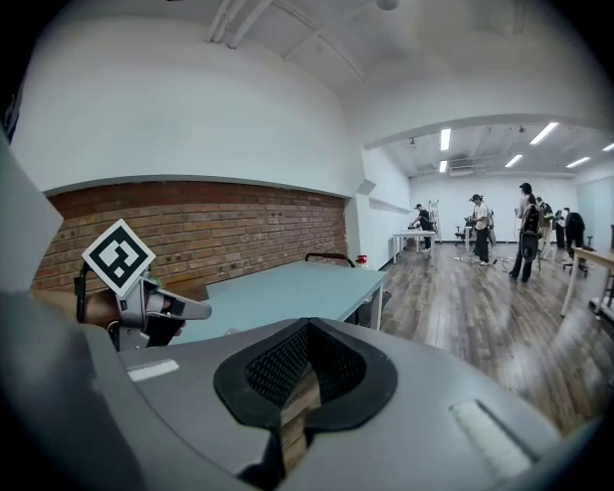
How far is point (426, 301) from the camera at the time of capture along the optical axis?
158.7cm

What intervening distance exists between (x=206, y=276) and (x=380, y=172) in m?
3.341

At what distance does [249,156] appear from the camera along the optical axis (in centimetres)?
90.4

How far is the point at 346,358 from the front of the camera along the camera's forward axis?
0.069 metres

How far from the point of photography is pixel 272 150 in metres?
1.028

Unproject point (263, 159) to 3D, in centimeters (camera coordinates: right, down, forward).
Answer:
(-32.0, -62.5, 98.0)

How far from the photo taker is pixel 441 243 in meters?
4.794

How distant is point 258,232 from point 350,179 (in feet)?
4.694

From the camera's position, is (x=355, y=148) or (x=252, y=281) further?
(x=355, y=148)

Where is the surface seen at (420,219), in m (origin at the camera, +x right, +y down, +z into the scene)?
(3.461, -0.805, 3.883)

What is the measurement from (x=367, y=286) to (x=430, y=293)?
191.0 cm

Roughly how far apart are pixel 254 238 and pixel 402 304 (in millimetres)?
1907

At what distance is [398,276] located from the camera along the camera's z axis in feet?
8.439

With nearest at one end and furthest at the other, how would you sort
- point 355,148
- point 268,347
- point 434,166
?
point 268,347, point 355,148, point 434,166

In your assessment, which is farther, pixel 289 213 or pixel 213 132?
pixel 289 213

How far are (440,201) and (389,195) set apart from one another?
352.2 centimetres

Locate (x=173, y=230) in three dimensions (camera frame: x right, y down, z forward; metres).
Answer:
(-0.787, -0.090, 0.716)

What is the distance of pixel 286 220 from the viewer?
1.305 meters

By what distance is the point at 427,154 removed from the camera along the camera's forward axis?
3.417 meters

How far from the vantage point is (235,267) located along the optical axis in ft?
3.256

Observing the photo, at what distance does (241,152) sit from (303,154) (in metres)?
0.599

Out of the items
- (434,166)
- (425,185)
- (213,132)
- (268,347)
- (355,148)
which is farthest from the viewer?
(425,185)

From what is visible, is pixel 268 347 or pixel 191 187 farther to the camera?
pixel 191 187
